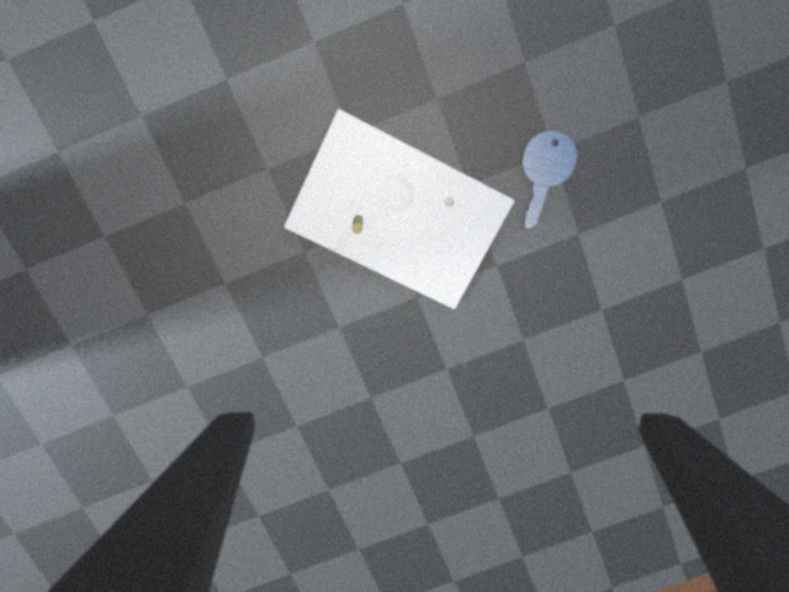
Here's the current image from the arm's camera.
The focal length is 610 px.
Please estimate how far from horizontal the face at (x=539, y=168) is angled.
~0 degrees
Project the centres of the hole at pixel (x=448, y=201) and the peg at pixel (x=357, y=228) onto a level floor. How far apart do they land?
~5 cm
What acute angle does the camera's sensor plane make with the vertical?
~73 degrees
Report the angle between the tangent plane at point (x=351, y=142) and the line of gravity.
~90 degrees
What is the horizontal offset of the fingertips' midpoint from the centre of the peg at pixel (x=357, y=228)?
~2 cm
